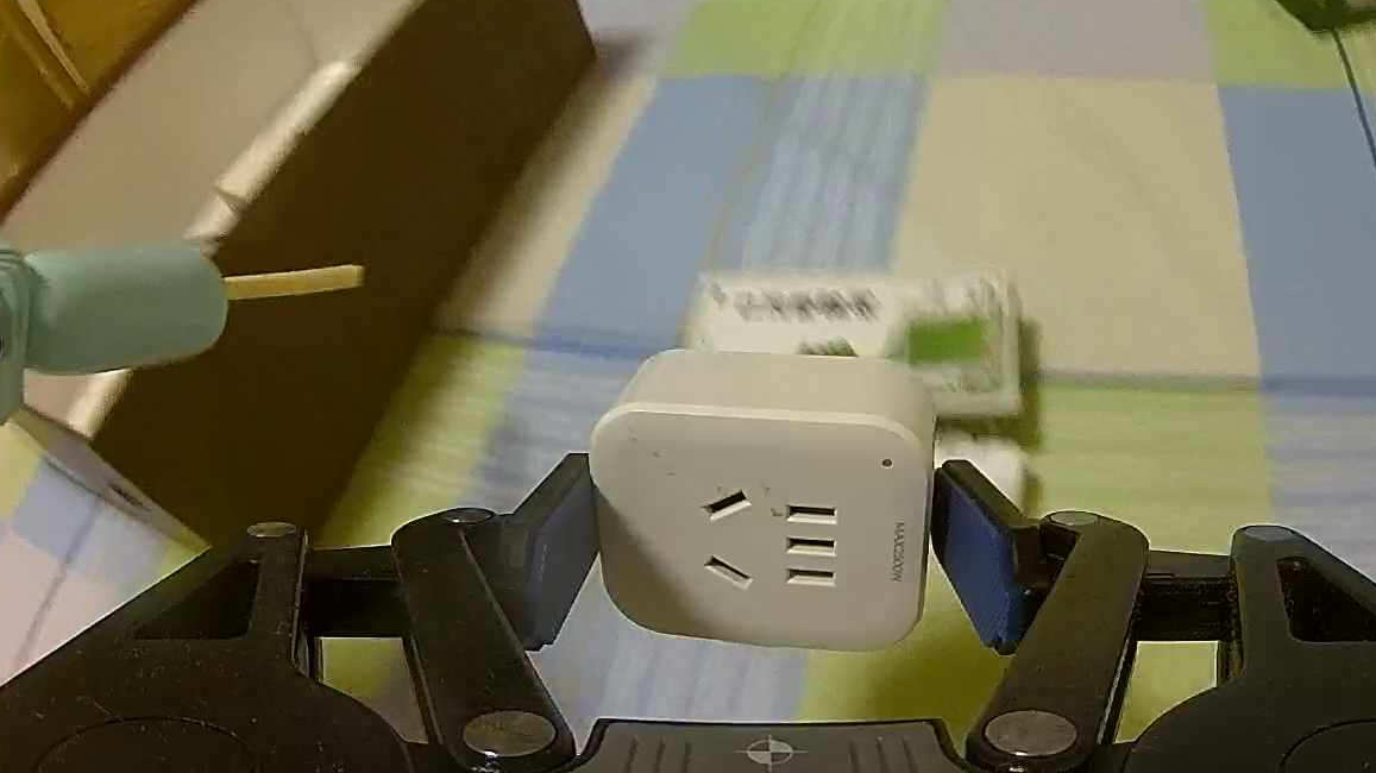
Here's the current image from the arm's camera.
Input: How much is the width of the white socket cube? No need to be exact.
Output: roughly 5 centimeters
